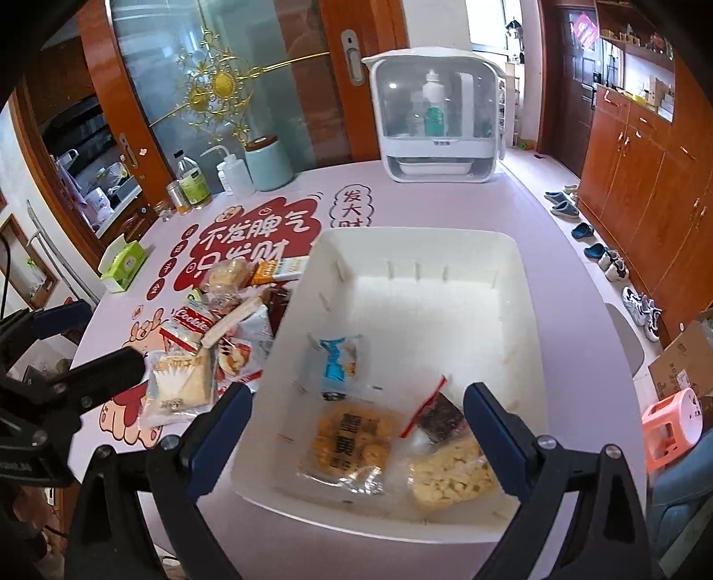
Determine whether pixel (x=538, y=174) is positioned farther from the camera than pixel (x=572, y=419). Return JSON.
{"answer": true}
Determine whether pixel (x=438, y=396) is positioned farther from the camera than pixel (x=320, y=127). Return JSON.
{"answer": false}
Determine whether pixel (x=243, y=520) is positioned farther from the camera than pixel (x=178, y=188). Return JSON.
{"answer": false}
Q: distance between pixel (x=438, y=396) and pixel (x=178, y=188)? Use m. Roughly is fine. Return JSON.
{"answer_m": 0.86}
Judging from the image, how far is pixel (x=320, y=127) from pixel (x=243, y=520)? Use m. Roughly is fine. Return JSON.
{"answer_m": 0.84}
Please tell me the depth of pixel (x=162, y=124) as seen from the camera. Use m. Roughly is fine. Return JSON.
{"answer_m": 0.54}
